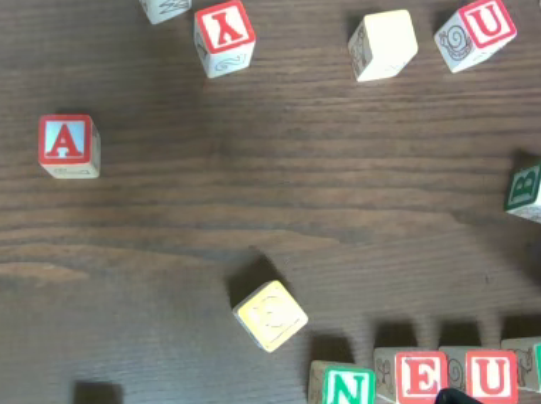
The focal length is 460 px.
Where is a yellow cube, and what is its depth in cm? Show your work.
Location: (270, 315)
Edge pixels: (254, 293), (289, 338)
Size in pixels = sqrt((289 - 254)**2 + (338 - 293)**2) = 57 px
Physical size ~ 3.2 cm
Depth = focal length * physical size / size in pixels = 460 * 3.2 / 57 = 25.8 cm
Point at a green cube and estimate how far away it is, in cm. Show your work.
Location: (340, 386)
Edge pixels: (308, 388), (374, 395)
Size in pixels = sqrt((374 - 308)**2 + (395 - 388)**2) = 66 px
Physical size ~ 3.7 cm
Depth = focal length * physical size / size in pixels = 460 * 3.7 / 66 = 25.8 cm
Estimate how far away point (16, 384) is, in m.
0.279
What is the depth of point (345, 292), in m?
0.295
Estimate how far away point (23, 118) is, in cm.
29.7
